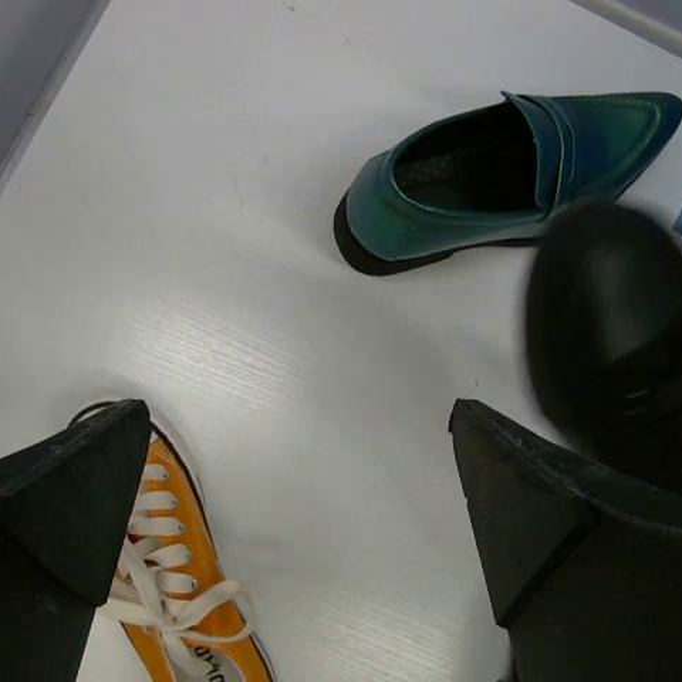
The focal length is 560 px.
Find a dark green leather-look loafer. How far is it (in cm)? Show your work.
Position in the image: (482, 176)
Edges: (337, 244), (679, 99)
Apparent size = sqrt((679 - 337)**2 + (244 - 99)**2) = 371 px
Real size ~ 29.9 cm
Distance = focal length * real size / apparent size = 560 * 29.9 / 371 = 45.1 cm
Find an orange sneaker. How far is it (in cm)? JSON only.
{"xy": [172, 600], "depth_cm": 31.8}
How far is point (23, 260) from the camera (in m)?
0.401
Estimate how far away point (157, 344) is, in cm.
40.7
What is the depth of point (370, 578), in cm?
40.6
